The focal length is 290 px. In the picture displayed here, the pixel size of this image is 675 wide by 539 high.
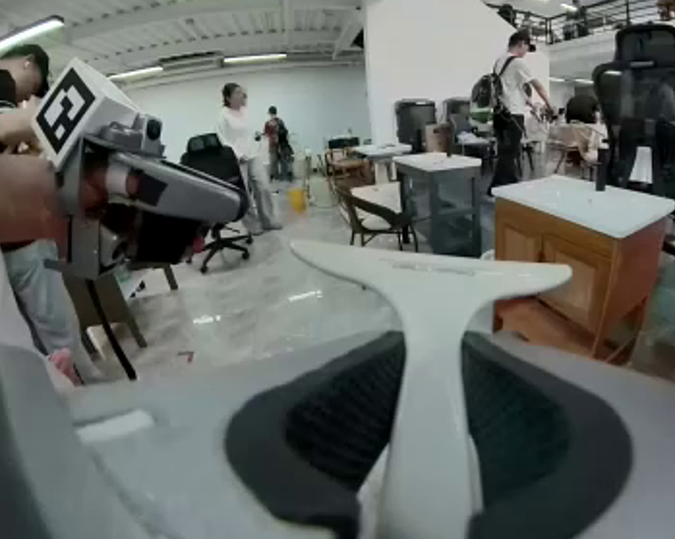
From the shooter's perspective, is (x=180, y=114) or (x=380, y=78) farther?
(x=180, y=114)

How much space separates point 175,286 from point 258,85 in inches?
180.32

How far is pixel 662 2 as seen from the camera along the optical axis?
1.62 meters

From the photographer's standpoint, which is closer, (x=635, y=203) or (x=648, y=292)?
(x=635, y=203)

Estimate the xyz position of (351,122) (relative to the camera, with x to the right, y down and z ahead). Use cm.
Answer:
(15.1, -298.8, 556.6)

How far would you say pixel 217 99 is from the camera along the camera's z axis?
5.34 m

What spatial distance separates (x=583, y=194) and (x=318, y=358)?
1209 mm

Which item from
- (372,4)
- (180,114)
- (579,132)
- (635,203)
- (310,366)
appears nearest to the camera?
(310,366)

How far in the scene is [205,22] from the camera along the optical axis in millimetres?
3612

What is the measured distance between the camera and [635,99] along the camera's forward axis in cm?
61.3

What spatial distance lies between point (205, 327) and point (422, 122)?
344.4 cm

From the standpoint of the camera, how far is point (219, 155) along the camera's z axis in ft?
9.20

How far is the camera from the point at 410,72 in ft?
10.86

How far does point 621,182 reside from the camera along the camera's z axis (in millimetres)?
815

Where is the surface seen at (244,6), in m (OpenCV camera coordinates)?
(-1.487, -3.210, 2.921)

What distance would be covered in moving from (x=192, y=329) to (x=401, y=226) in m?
1.56

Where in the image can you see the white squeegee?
(432, 288)

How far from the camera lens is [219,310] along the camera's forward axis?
2194 mm
